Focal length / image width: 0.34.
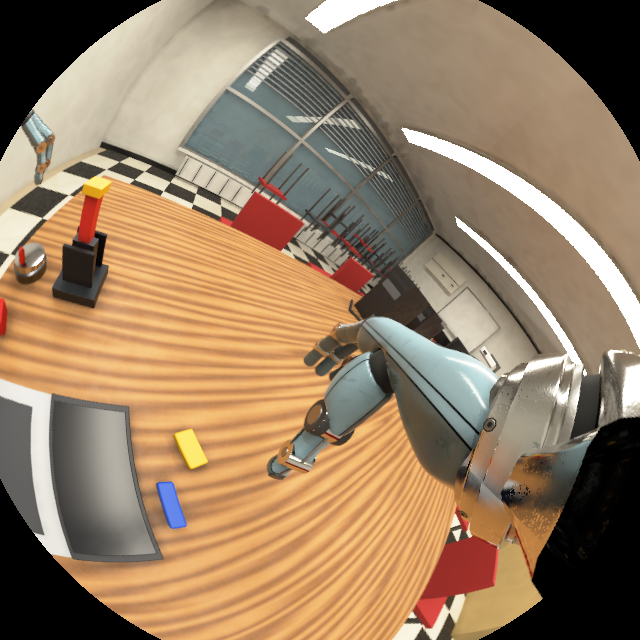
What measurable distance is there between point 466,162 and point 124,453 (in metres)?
3.902

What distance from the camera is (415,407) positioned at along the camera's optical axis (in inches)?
2.47

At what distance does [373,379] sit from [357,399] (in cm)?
1.3

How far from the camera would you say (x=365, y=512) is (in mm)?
425

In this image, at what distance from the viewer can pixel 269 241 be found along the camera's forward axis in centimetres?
153.0

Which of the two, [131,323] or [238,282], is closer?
[131,323]

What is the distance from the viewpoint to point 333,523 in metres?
0.352

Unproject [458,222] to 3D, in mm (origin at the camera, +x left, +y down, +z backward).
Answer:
(-3317, -2335, -4047)

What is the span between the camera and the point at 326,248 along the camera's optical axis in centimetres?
508.7

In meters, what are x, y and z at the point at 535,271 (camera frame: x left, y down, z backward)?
(-3.752, -0.844, -2.331)

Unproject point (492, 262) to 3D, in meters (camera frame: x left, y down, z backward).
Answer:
(-4.232, -1.411, -3.963)

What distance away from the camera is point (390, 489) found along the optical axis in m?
0.551

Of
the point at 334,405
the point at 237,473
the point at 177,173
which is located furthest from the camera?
the point at 177,173

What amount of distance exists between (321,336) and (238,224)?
1000 millimetres

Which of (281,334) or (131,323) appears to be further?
(281,334)

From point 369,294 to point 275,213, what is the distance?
896 mm

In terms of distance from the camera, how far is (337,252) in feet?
17.475

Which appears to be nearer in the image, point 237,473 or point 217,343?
point 237,473

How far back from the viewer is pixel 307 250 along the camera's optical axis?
475.9cm

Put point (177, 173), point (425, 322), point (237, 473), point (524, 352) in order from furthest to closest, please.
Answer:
point (524, 352) → point (177, 173) → point (425, 322) → point (237, 473)

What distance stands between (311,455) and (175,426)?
1.130ft

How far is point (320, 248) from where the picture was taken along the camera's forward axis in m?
5.017

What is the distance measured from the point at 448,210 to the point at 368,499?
5774mm
